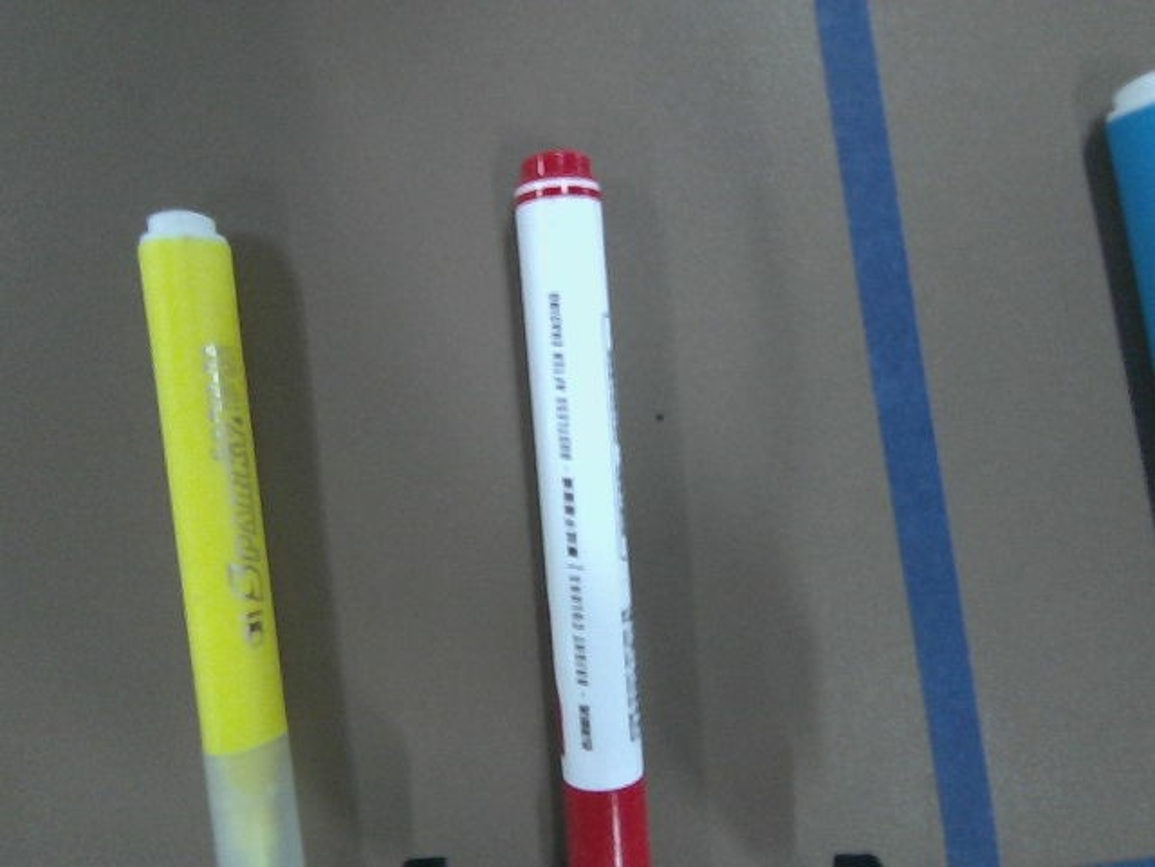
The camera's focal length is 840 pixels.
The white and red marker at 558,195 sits 15 centimetres from the camera.
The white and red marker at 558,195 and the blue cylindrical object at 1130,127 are 10 centimetres apart.
